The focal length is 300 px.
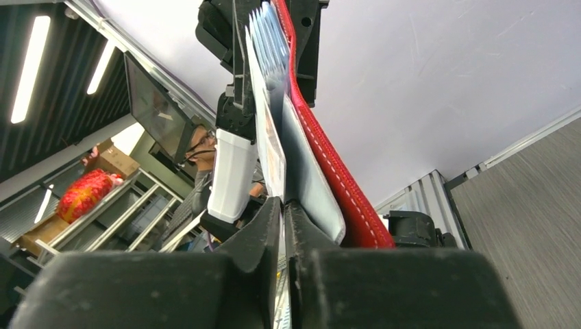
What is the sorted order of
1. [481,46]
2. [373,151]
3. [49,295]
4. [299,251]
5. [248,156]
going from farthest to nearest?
[373,151], [481,46], [248,156], [299,251], [49,295]

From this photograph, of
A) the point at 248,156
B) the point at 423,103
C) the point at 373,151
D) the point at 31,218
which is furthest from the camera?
the point at 31,218

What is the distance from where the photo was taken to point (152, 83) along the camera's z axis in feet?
1.999

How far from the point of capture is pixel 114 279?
0.106ft

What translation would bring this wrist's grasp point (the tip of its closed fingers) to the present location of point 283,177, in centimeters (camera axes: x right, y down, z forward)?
(0.2, -1.4, -1.5)

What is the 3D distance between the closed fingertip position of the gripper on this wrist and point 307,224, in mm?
47

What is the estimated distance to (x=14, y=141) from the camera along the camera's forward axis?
3.052m

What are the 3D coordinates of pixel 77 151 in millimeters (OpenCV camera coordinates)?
(-2810, -221, 3945)

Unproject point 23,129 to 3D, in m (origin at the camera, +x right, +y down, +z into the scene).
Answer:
(-2.720, -0.403, 3.028)

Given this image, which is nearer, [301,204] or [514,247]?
[301,204]

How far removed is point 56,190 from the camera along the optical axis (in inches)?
143.95

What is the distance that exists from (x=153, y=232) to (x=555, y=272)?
164.47 inches

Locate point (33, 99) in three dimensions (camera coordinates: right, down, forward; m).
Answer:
(-2.477, -0.671, 2.869)

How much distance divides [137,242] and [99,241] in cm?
40.1

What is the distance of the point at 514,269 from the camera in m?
0.413

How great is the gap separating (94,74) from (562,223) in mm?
4121

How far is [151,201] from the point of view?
13.519ft

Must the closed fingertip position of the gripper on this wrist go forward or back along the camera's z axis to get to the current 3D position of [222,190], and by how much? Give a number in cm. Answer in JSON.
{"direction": "forward", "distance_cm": 30.3}

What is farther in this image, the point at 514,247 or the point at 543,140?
the point at 543,140

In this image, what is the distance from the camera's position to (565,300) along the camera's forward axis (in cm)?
34.6

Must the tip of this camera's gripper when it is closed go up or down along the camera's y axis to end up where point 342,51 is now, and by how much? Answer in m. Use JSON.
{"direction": "up", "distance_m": 0.263}

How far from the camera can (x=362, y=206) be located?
0.352ft

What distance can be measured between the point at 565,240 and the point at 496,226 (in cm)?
9.7

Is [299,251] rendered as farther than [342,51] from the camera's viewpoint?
No

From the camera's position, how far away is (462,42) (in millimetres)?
561

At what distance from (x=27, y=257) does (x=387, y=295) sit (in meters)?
4.160

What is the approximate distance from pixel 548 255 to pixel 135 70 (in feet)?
2.558
